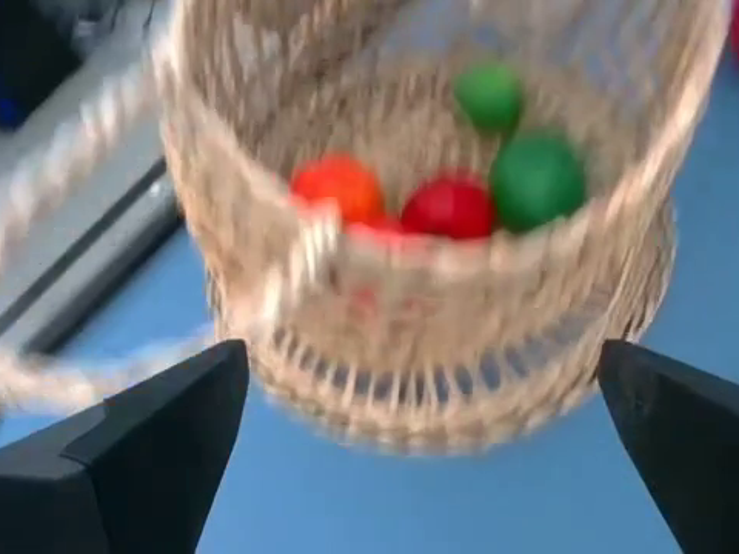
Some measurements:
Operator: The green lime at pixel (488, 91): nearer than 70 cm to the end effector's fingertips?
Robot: Yes
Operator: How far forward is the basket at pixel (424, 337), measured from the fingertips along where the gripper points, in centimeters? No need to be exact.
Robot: 12 cm
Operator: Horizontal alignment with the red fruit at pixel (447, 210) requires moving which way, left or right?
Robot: Right
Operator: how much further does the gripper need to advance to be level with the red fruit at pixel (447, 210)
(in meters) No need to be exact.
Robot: 0.24 m
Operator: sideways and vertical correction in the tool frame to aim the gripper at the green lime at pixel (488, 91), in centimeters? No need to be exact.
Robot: Right: 8 cm; up: 6 cm
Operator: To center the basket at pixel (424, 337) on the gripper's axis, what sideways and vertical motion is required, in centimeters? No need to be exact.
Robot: Right: 1 cm; down: 5 cm
